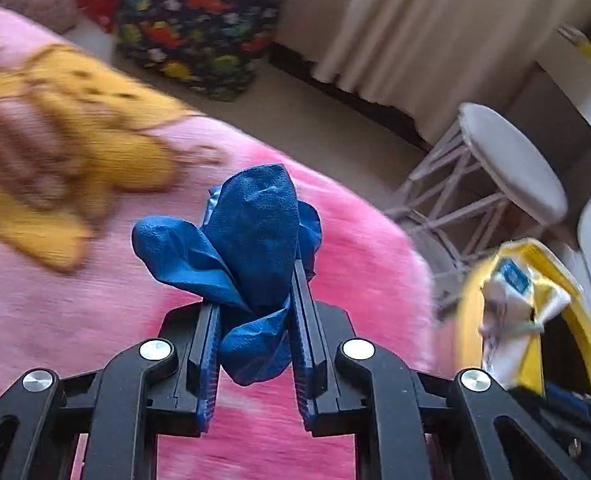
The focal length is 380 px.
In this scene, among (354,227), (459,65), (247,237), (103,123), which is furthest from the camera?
(459,65)

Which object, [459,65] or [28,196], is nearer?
[28,196]

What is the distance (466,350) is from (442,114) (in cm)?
119.8

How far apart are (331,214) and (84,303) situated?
0.579 ft

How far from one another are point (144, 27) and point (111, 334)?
103.1cm

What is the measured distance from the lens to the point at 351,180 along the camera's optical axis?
1.178 meters

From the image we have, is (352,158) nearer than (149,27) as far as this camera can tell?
No

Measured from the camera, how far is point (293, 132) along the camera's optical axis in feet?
3.893

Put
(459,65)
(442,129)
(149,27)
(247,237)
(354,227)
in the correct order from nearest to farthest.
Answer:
1. (247,237)
2. (354,227)
3. (149,27)
4. (459,65)
5. (442,129)

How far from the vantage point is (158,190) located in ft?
0.728

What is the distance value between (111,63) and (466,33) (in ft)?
3.802

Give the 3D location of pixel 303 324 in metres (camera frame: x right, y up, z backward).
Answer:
(0.002, -0.020, -0.091)

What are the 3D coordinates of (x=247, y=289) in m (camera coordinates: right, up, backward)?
(-0.013, -0.014, -0.108)

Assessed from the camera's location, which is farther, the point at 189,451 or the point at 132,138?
the point at 132,138

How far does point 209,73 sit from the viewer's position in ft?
3.323

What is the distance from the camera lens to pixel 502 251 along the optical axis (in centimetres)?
29.1

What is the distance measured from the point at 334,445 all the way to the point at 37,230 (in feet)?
0.630

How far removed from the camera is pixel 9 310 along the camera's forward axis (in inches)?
5.51

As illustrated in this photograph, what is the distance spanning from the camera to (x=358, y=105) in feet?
4.525

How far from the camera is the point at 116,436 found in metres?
0.054

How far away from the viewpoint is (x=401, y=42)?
108.1cm

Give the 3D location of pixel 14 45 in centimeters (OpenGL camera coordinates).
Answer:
(-22.0, 14.7, -21.3)

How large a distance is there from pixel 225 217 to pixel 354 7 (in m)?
1.135
